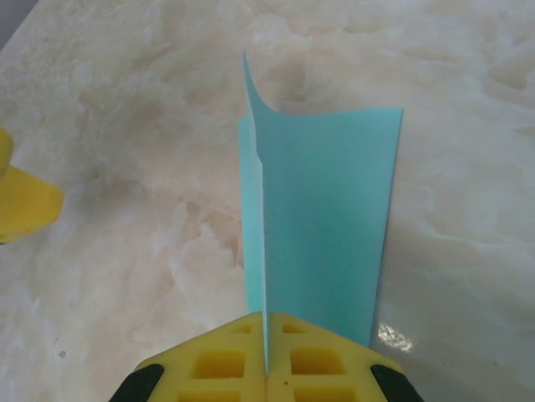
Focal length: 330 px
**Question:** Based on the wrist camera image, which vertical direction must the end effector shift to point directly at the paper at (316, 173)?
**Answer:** It has to go up to point at the paper.

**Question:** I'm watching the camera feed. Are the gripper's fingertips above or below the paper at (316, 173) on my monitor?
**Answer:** In the picture, the gripper's fingertips are below the paper at (316, 173).

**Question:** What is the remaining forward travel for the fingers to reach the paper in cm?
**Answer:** Roughly 6.3 cm.

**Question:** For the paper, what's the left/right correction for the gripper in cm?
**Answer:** For the paper: 2.0 cm to the right.

